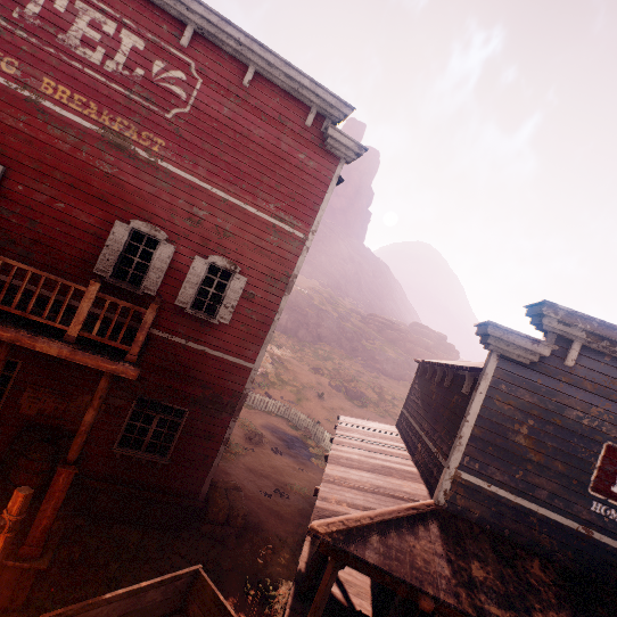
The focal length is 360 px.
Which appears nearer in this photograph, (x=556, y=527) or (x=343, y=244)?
(x=556, y=527)

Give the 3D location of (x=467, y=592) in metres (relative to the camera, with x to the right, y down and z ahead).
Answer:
(2.40, 4.30, 5.52)

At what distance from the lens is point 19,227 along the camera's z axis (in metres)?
8.27

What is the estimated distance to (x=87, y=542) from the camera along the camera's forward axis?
8100mm

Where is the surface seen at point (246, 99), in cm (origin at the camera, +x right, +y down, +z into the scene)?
(-165, -556, 970)

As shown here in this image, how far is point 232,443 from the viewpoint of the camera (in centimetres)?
1769

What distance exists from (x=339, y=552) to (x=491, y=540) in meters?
3.33

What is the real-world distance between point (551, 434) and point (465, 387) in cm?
178

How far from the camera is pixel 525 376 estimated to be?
24.6 feet

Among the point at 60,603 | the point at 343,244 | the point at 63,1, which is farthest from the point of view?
the point at 343,244

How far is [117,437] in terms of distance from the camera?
9.30m

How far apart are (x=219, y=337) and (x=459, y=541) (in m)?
7.07

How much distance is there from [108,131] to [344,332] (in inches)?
1742

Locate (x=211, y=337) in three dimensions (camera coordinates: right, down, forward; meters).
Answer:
(-2.65, 0.79, 9.92)

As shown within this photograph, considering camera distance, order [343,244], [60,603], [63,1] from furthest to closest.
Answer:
1. [343,244]
2. [63,1]
3. [60,603]

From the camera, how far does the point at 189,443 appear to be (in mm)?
9968

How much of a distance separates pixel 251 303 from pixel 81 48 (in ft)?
23.3

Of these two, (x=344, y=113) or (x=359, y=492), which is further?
(x=344, y=113)

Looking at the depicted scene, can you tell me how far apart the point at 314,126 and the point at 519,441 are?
30.7ft

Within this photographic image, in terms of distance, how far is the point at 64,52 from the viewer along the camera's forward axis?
8274 millimetres

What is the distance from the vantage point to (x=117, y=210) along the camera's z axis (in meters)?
8.90

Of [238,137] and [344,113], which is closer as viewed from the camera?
[238,137]

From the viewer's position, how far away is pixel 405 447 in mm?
11742
